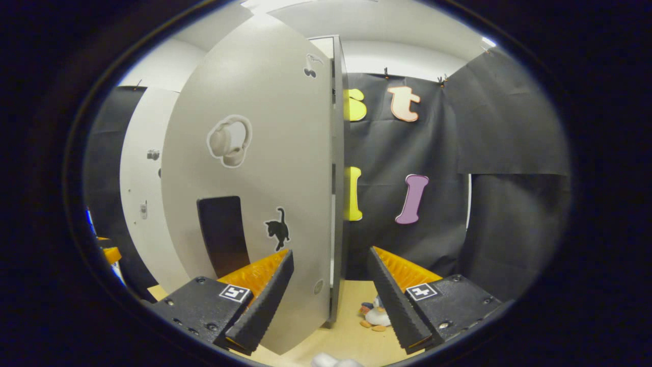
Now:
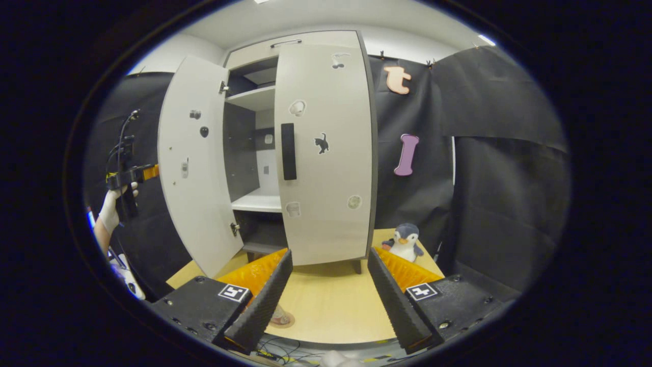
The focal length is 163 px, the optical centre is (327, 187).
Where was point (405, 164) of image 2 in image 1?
[409, 211]
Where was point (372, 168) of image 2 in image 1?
[332, 244]
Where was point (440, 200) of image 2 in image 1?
[448, 248]
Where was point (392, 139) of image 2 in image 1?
[396, 182]
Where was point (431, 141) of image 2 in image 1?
[442, 180]
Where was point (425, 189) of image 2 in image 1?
[431, 239]
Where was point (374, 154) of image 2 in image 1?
[337, 225]
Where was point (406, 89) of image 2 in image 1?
[415, 116]
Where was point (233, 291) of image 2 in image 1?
on the gripper
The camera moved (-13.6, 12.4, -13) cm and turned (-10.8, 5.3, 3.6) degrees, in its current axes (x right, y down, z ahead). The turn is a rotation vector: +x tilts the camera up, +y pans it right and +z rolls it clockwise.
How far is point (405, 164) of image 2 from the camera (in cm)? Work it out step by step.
Same point in image 1: (409, 211)
Lens distortion: too large to triangulate
Depth ≈ 92.0 cm
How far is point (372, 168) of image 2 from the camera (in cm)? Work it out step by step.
Same point in image 1: (332, 244)
Lens distortion: too large to triangulate
Depth ≈ 43.3 cm
